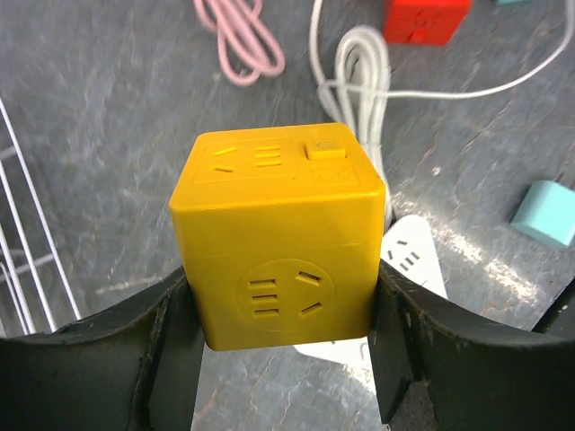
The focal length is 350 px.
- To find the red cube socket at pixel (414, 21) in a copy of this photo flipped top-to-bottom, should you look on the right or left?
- Right.
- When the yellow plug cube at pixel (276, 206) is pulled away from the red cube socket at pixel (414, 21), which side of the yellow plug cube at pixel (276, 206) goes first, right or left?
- Left.
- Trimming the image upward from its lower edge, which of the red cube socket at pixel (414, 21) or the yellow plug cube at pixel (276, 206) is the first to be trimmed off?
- The yellow plug cube.
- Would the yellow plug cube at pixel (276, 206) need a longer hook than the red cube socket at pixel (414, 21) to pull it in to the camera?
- No.
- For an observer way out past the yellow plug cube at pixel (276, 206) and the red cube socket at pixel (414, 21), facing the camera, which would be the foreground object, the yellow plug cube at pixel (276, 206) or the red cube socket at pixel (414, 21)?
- The red cube socket.
